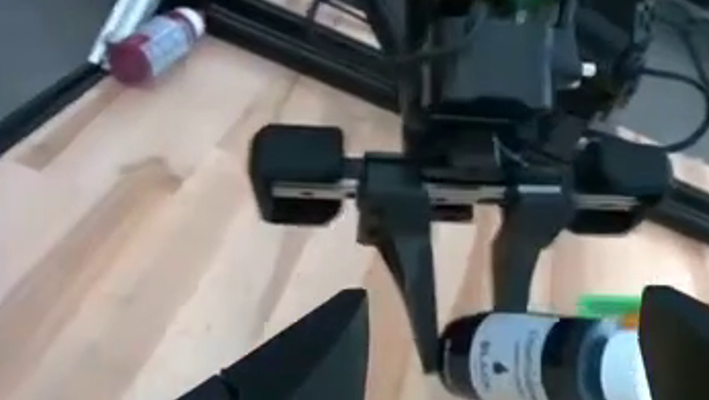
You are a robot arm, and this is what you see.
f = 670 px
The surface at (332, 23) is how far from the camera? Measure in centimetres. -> Looks like 69.4 centimeters.
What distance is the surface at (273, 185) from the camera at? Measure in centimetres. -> It's about 28.3 centimeters away.
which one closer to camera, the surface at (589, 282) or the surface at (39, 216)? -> The surface at (39, 216) sits closer.
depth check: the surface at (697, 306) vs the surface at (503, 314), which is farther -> The more distant is the surface at (503, 314).
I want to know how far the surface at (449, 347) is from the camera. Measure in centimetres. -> Maybe 26.8 centimeters.
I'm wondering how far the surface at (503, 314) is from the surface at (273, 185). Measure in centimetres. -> I'd say 10.7 centimeters.
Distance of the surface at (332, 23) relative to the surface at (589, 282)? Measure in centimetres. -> Estimated: 36.8 centimeters.
